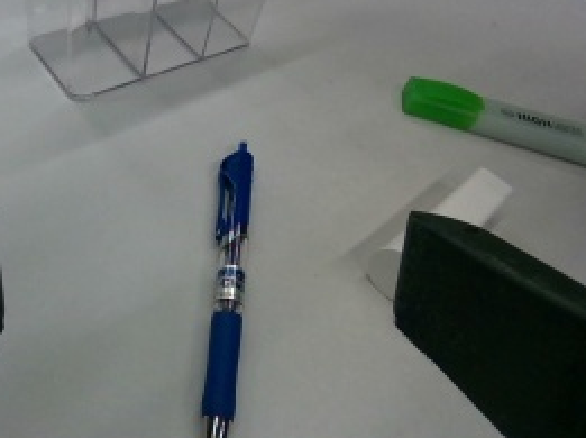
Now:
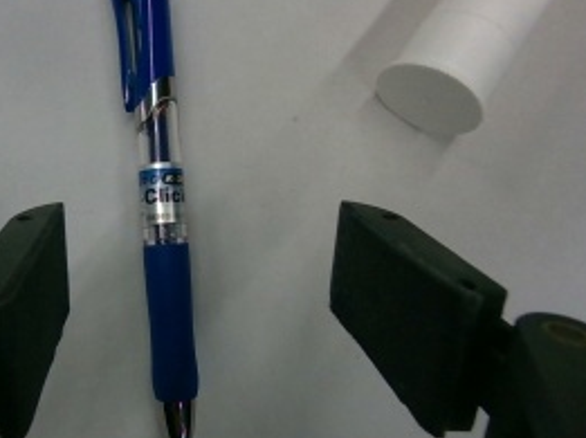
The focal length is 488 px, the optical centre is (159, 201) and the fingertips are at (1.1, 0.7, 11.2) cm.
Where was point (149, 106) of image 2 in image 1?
[233, 235]
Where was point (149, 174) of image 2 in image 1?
[226, 270]
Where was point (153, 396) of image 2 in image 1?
[197, 421]
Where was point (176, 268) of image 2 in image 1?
[233, 328]
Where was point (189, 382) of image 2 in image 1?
[230, 406]
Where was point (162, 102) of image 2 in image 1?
[240, 236]
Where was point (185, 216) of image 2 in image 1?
[242, 301]
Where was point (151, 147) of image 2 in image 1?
[229, 257]
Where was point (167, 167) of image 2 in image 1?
[237, 268]
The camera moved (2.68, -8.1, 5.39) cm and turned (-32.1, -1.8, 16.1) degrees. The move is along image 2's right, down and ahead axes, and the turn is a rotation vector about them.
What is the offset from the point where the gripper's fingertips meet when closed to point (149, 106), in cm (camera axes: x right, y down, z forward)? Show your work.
Same point in image 1: (233, 235)
Lens distortion: small
With the camera's turn undone = (233, 235) rotated by (32.1, 1.8, -16.1) degrees = (225, -86)
Disparity in y = -86 - 106 = -192 px
Pixels from centre = -86 - 201 = -287 px
Depth = (focal length * move down - pixels from centre * move ahead) / disparity = (488 * (-8.1) - (-287) * 5.39) / (-192) = (-3952.8 - (-1546.93)) / (-192) = -2405.87 / (-192) = 12.5 cm
Right of the camera = (x - centre x) * depth / focal length = (149 - 159) * 12.5 / 488 = -0.3 cm
Down from the camera = (y - centre y) * depth / focal length = (106 - 201) * 12.5 / 488 = -2.4 cm
Offset = (right, down, depth) - fingertips = (-0.3, -2.4, 12.5) - (1.1, 0.7, 11.2) = (-1.4, -3.1, 1.3) cm
Between the fingers? no
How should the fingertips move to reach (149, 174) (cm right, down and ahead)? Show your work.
Same point in image 1: (226, 270)
Lens distortion: small
With the camera's turn undone = (226, 270) rotated by (32.1, 1.8, -16.1) degrees = (226, -41)
Disparity in y = -41 - 174 = -215 px
Pixels from centre = -41 - 201 = -242 px
Depth = (focal length * move down - pixels from centre * move ahead) / disparity = (488 * (-8.1) - (-242) * 5.39) / (-215) = (-3952.8 - (-1304.38)) / (-215) = -2648.42 / (-215) = 12.3 cm
Right of the camera = (x - centre x) * depth / focal length = (149 - 159) * 12.3 / 488 = -0.3 cm
Down from the camera = (y - centre y) * depth / focal length = (174 - 201) * 12.3 / 488 = -0.7 cm
Offset = (right, down, depth) - fingertips = (-0.3, -0.7, 12.3) - (1.1, 0.7, 11.2) = (-1.4, -1.4, 1.1) cm
Between the fingers? maybe
